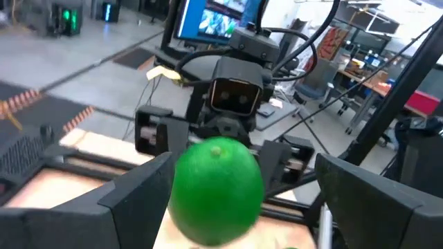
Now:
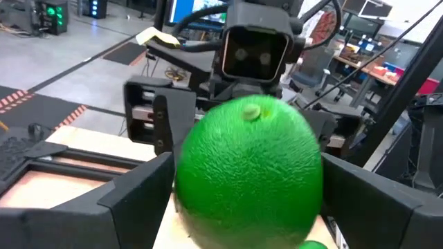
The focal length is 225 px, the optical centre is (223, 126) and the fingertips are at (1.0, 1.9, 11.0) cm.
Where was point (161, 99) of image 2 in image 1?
[163, 127]
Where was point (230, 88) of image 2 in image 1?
[215, 119]
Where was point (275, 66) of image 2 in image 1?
[250, 105]
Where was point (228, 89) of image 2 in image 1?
[214, 120]
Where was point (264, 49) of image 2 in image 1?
[242, 92]
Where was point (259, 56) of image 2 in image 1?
[238, 97]
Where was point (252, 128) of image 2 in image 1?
[215, 161]
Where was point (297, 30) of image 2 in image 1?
[267, 80]
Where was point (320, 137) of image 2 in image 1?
[280, 161]
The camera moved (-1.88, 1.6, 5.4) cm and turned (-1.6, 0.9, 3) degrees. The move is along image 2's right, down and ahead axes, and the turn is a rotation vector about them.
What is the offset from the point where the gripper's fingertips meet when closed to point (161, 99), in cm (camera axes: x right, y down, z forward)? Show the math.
Match in image 1: (163, 127)
Lens distortion: small
Corrected for the turn = (163, 127) rotated by (1.6, -0.9, -3) degrees = (159, 124)
Parallax in y = 124 - 99 = 25 px
Pixels from centre = 124 - 126 = -2 px
Depth = (focal length * move down - pixels from centre * move ahead) / parallax = (225 * 1.6 - (-2) * 5.4) / 25 = (360 - (-10.8)) / 25 = 370.8 / 25 = 14.8 cm
Right of the camera = (x - centre x) * depth / focal length = (161 - 223) * 14.8 / 225 = -4.1 cm
Down from the camera = (y - centre y) * depth / focal length = (99 - 126) * 14.8 / 225 = -1.8 cm
From the fingertips = (right, down, depth) - fingertips = (-4.1, -1.8, 14.8) - (1.0, 1.9, 11.0) = (-5.1, -3.7, 3.8) cm
Between the fingers? no
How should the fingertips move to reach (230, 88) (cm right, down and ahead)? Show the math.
Match in image 1: (215, 119)
Lens distortion: small
Corrected for the turn = (215, 119) rotated by (1.6, -0.9, -3) degrees = (211, 113)
Parallax in y = 113 - 88 = 25 px
Pixels from centre = 113 - 126 = -13 px
Depth = (focal length * move down - pixels from centre * move ahead) / parallax = (225 * 1.6 - (-13) * 5.4) / 25 = (360 - (-70.2)) / 25 = 430.2 / 25 = 17.2 cm
Right of the camera = (x - centre x) * depth / focal length = (230 - 223) * 17.2 / 225 = 0.5 cm
Down from the camera = (y - centre y) * depth / focal length = (88 - 126) * 17.2 / 225 = -2.9 cm
From the fingertips = (right, down, depth) - fingertips = (0.5, -2.9, 17.2) - (1.0, 1.9, 11.0) = (-0.5, -4.8, 6.2) cm
Between the fingers? no
